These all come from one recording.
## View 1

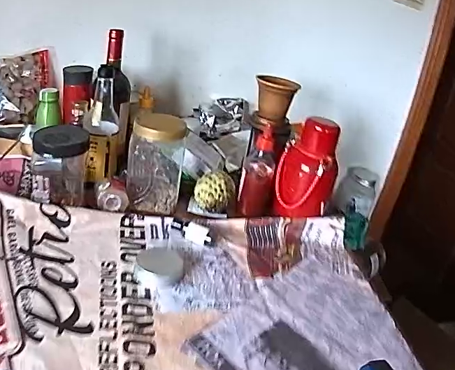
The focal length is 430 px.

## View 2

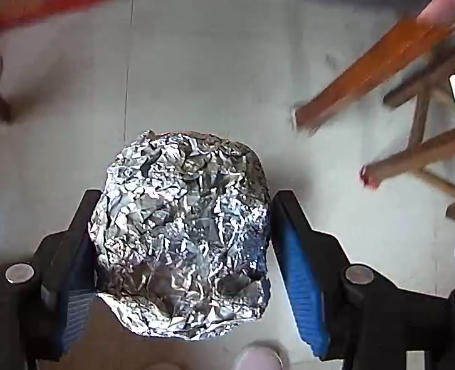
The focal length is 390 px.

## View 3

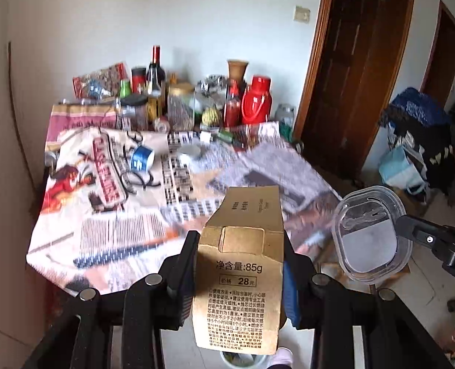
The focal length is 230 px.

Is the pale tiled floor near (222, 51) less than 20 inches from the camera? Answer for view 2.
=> no
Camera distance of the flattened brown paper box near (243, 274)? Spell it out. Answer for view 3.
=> four inches
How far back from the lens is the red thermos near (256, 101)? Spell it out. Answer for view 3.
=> twenty-nine inches
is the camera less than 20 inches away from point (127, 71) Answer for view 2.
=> no
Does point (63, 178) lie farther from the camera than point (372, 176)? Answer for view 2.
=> no
